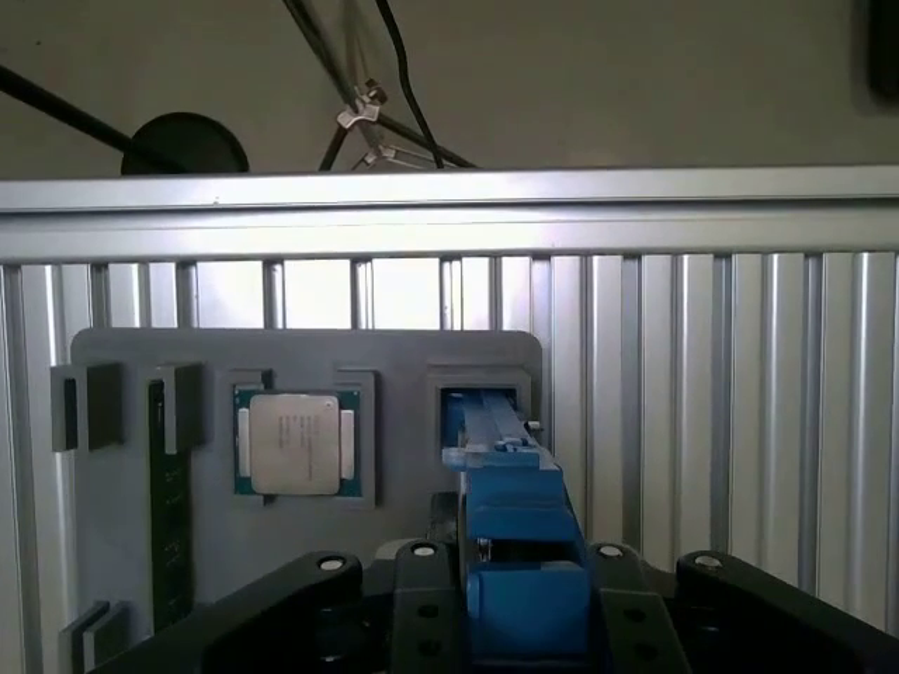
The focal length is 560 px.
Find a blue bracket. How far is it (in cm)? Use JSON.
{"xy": [523, 546], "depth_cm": 11.0}
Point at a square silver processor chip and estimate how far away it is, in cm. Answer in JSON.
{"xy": [295, 427], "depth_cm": 22.8}
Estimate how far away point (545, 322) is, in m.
0.248
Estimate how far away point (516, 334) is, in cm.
24.3
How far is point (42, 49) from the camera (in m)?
1.043
